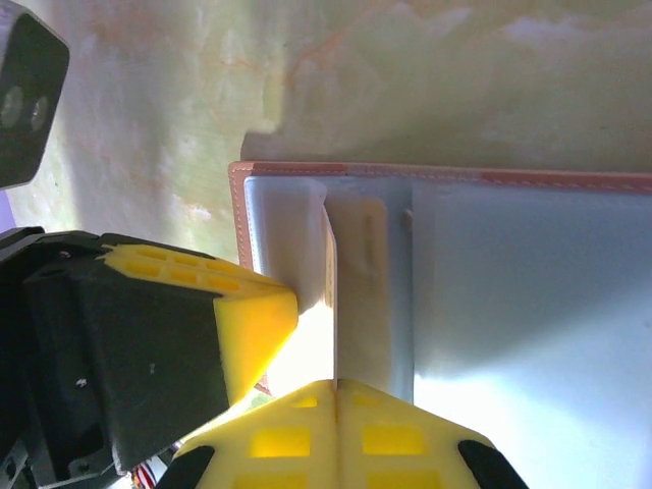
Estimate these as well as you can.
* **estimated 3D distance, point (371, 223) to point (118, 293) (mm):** 71
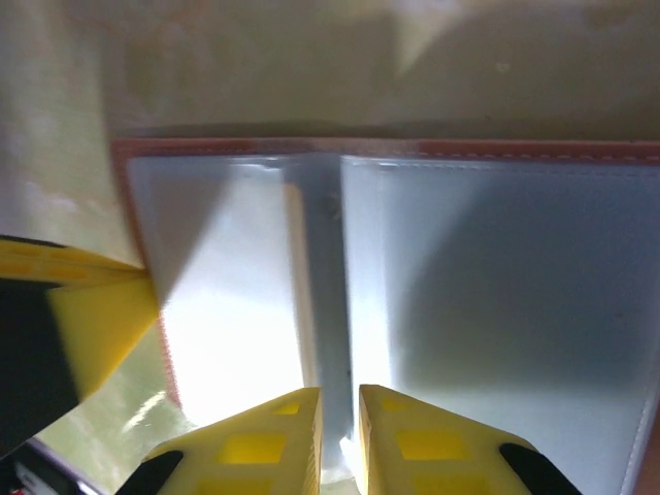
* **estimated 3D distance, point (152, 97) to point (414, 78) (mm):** 79
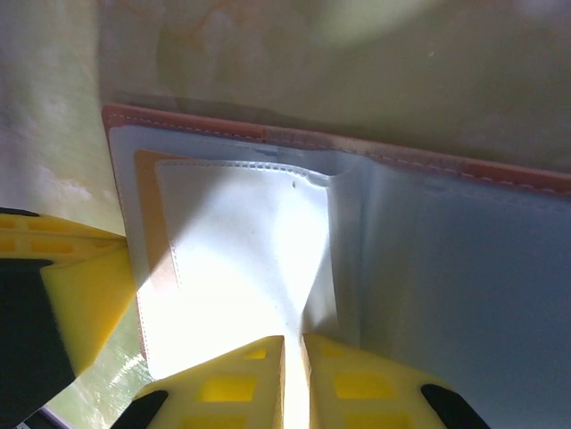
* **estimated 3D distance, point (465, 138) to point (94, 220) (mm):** 133
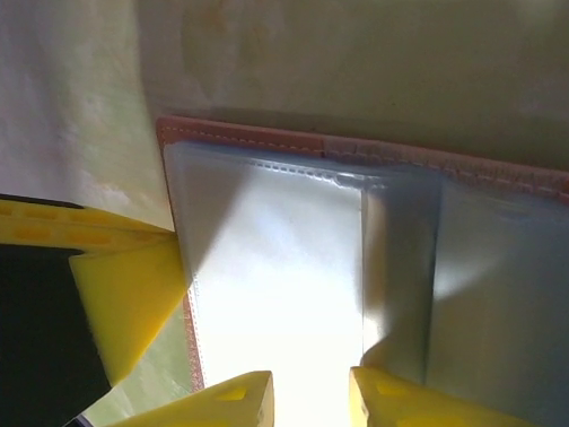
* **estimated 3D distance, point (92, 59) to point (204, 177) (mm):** 65
